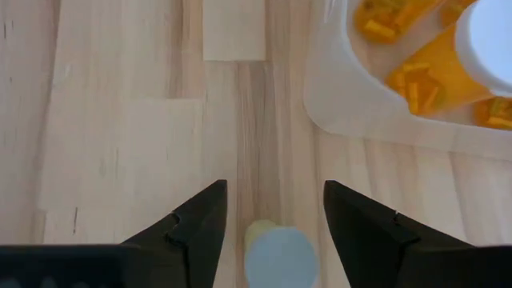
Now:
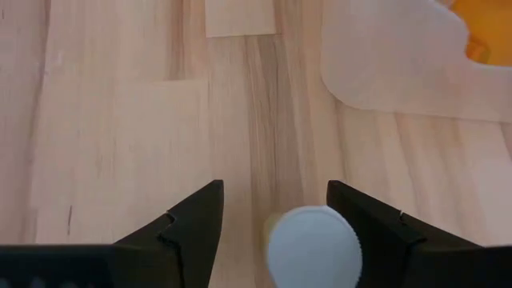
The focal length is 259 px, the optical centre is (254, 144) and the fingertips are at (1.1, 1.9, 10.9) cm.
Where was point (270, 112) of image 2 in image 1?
[257, 129]
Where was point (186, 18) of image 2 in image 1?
[186, 40]
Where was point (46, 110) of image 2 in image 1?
[54, 119]
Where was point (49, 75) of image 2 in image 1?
[56, 88]
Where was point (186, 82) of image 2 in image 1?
[185, 99]
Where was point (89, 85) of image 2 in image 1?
[94, 97]
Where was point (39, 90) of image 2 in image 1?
[48, 100]
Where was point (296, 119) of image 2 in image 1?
[278, 138]
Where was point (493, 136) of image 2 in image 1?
[442, 162]
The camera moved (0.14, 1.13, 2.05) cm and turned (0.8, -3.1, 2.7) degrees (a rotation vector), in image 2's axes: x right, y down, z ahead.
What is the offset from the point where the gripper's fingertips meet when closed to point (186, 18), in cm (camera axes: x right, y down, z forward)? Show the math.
Match in image 1: (186, 40)
Lens distortion: small
Without the rotation = (186, 40) rotated by (-0.8, 3.1, -2.7) degrees = (196, 48)
Shift in y = 48 - 18 = 30 px
Pixels from centre = 48 - 144 = -96 px
Depth = (focal length * move down - pixels from centre * move ahead) / shift = (259 * 1.13 - (-96) * 2.05) / 30 = (292.67 - (-196.8)) / 30 = 489.47 / 30 = 16.3 cm
Right of the camera = (x - centre x) * depth / focal length = (186 - 254) * 16.3 / 259 = -4.3 cm
Down from the camera = (y - centre y) * depth / focal length = (18 - 144) * 16.3 / 259 = -7.9 cm
From the fingertips = (right, down, depth) - fingertips = (-4.3, -7.9, 16.3) - (1.1, 1.9, 10.9) = (-5.4, -9.8, 5.4) cm
Would closing now pinch that exact spot? no
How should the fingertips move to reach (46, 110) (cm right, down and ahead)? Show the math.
Match in image 1: (54, 119)
Lens distortion: small
Without the rotation = (54, 119) rotated by (-0.8, 3.1, -2.7) degrees = (75, 132)
Shift in x = 75 - 46 = 29 px
Pixels from centre = 75 - 254 = -179 px
Depth = (focal length * move right - pixels from centre * move ahead) / shift = (259 * 0.14 - (-179) * 2.05) / 29 = (36.26 - (-366.95)) / 29 = 403.21 / 29 = 13.9 cm
Right of the camera ~ -11.4 cm
Down from the camera ~ -1.9 cm
From the fingertips = (right, down, depth) - fingertips = (-11.4, -1.9, 13.9) - (1.1, 1.9, 10.9) = (-12.5, -3.8, 3.0) cm
Would closing now pinch that exact spot? no
